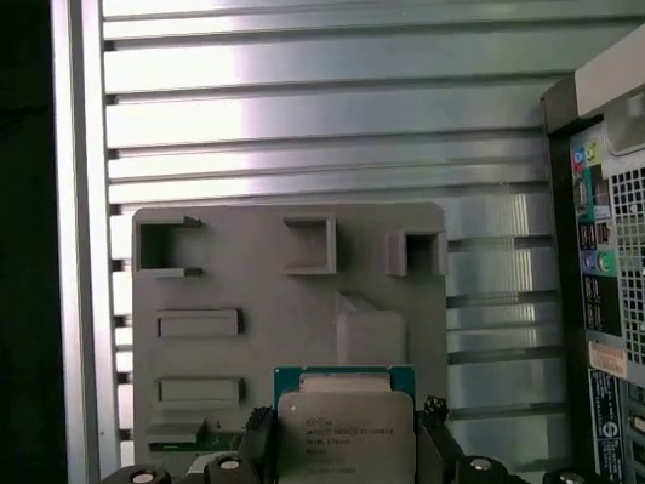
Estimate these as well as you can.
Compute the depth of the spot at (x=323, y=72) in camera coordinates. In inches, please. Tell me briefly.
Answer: Somewhere near 13.6 inches.
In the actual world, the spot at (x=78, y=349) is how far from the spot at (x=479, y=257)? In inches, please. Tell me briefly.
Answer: roughly 11.5 inches
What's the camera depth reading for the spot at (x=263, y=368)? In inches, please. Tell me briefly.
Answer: Looks like 13.1 inches.
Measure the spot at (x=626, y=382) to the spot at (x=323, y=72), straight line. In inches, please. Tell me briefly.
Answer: I get 11.2 inches.
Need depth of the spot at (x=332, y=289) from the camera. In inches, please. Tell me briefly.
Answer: 13.2 inches from the camera.
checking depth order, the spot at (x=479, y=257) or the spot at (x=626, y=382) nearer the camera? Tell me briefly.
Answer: The spot at (x=626, y=382) is in front.
